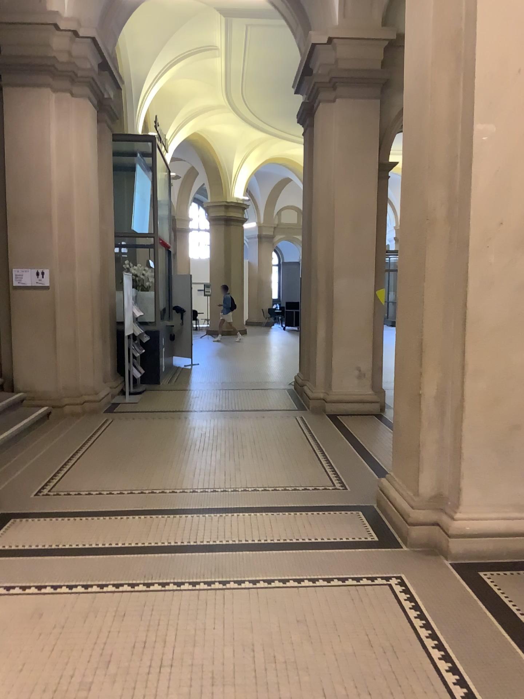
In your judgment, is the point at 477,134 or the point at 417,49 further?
the point at 417,49

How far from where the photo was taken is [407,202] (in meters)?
3.74

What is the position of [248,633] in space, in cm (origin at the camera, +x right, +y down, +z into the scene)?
(-6, 133, 264)

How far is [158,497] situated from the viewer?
433 cm

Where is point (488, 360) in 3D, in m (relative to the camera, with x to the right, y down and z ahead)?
(1.31, 0.11, 3.35)

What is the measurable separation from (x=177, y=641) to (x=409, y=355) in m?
2.20

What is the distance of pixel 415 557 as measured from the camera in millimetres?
3406

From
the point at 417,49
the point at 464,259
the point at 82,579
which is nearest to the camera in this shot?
the point at 82,579

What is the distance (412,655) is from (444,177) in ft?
8.33

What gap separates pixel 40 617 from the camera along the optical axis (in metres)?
2.76

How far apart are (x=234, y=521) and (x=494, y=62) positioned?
10.5ft

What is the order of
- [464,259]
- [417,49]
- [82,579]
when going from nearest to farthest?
[82,579] < [464,259] < [417,49]

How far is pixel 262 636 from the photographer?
262 centimetres

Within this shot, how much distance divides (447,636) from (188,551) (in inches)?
60.2

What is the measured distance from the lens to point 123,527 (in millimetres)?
3812

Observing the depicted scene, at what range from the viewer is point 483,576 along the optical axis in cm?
320

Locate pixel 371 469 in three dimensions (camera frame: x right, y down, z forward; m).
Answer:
(0.92, 1.07, 4.84)

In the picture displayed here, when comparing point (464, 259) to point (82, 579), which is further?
point (464, 259)

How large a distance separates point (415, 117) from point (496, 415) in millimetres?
1911

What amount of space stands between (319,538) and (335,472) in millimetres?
1239

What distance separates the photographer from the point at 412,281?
143 inches

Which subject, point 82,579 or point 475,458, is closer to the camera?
point 82,579

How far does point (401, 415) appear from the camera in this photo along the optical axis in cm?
401
